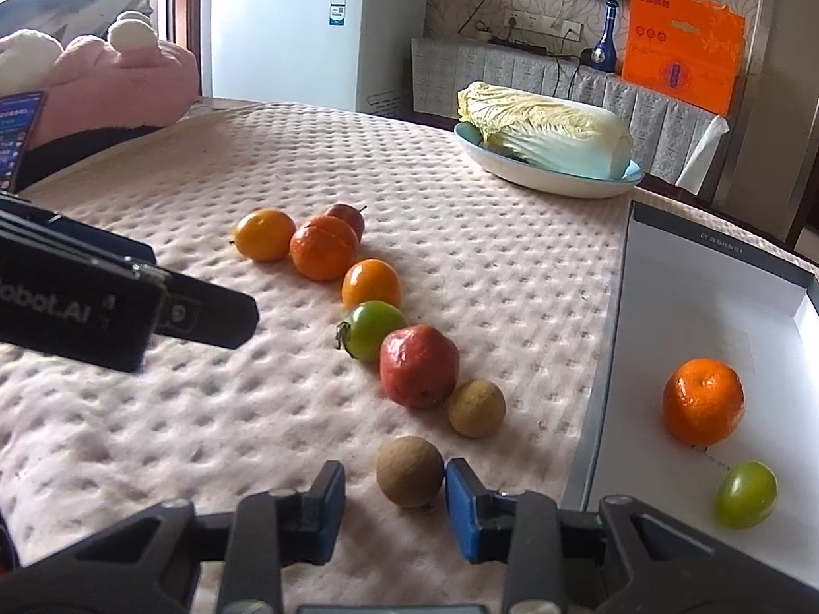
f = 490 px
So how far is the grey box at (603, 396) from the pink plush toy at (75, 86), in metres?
0.596
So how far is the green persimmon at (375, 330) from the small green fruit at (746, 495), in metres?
0.173
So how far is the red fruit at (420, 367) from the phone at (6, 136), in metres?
0.524
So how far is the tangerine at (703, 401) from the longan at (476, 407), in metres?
0.099
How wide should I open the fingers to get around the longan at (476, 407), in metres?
0.024
